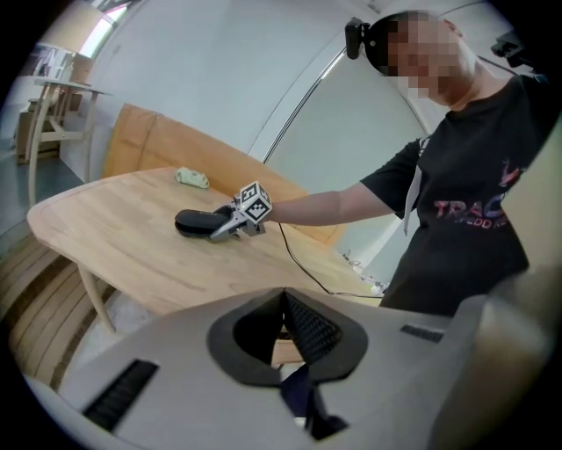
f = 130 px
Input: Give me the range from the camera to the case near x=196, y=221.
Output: Looks like 31.1 cm.
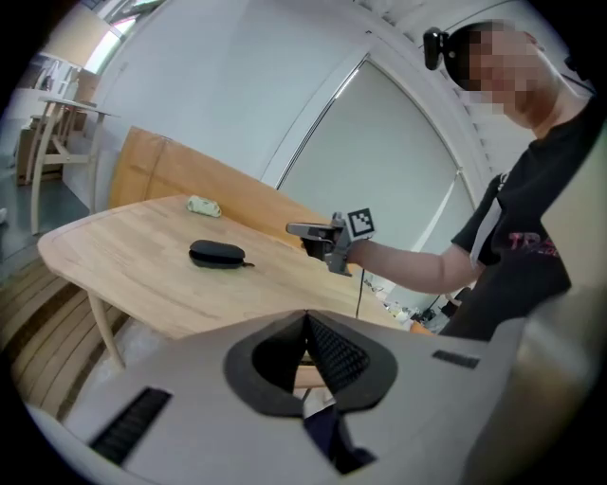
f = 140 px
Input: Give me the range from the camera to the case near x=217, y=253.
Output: Looks like 34.7 cm.
